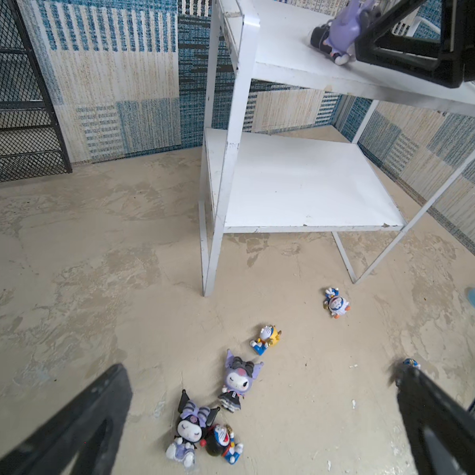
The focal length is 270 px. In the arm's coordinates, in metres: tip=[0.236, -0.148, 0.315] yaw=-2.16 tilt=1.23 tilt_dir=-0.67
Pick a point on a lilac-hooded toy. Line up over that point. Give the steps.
Lilac-hooded toy: at (341, 33)
Going straight down, the gripper lands at: (212, 464)
Error right in the picture ≈ 0.049 m
Error up in the picture ≈ 0.222 m
Picture right, in the arm's axes = (cos(yaw), sin(yaw)) = (cos(-2.16), sin(-2.16)) = (-0.556, -0.831)
Picture up, in the arm's axes = (-sin(yaw), cos(yaw)) = (0.831, -0.556)
Move = error right × picture right + error up × picture up = 0.049 × (-0.556, -0.831) + 0.222 × (0.831, -0.556) = (0.157, -0.164) m
Goal = tip + move = (0.236, -0.148) + (0.157, -0.164) = (0.393, -0.312) m
Length of the move = √(0.157² + (-0.164)²) = 0.227 m
Lined up before the move (within 0.02 m)? 0.227 ≥ 0.02, so no
